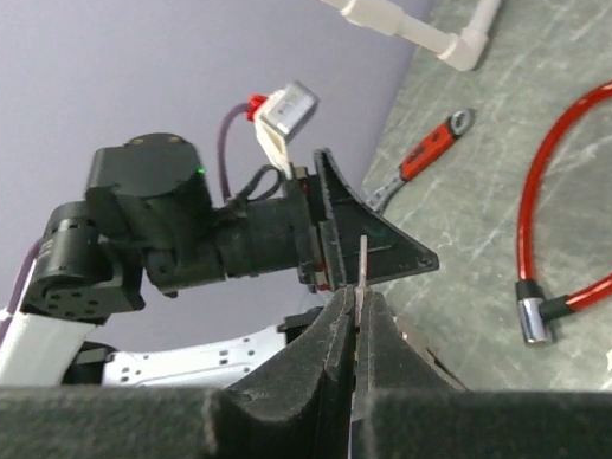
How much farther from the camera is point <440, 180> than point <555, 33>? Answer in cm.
11.9 cm
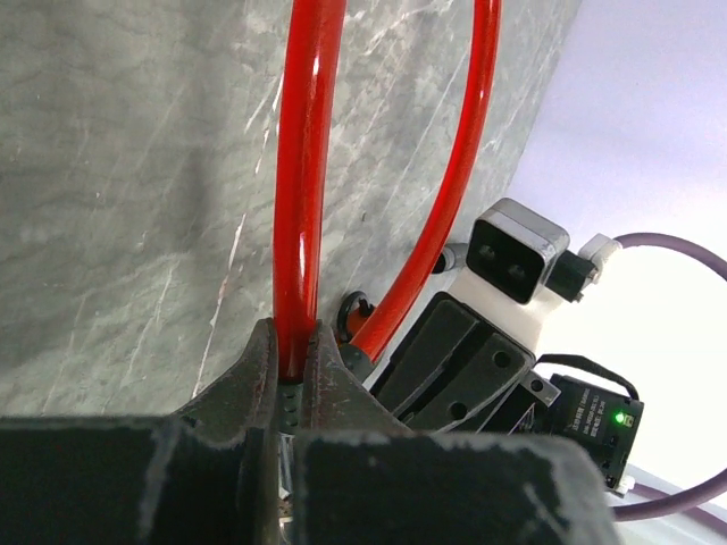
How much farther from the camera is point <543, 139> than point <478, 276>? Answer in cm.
49.2 cm
